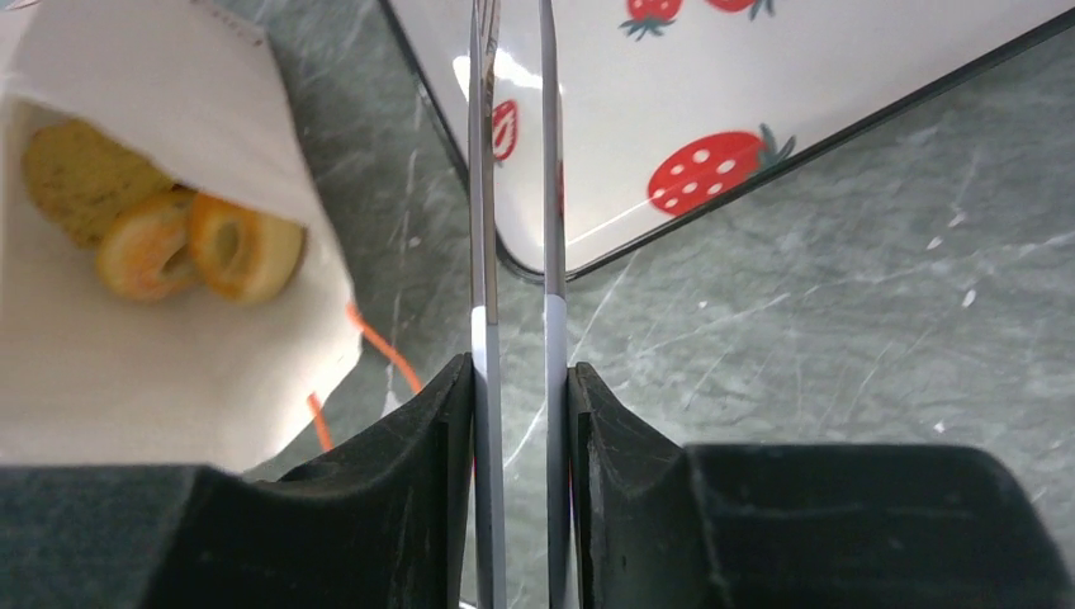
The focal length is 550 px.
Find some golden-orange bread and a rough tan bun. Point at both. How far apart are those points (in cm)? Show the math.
Golden-orange bread: pixel (244, 241), depth ≈ 35.3 cm
Rough tan bun: pixel (88, 199), depth ≈ 33.3 cm
Gap in the image plane ≈ 8.9 cm
Depth gap = 35.3 - 33.3 = 2.0 cm
Straight-line distance = √(gap in the image plane² + depth gap²) = √(8.9² + 2.0²) = 9.1 cm
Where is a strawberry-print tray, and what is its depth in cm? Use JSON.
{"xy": [714, 88], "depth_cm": 30.3}
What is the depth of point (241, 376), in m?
0.36
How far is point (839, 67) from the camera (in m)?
0.28
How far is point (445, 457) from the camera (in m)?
0.10
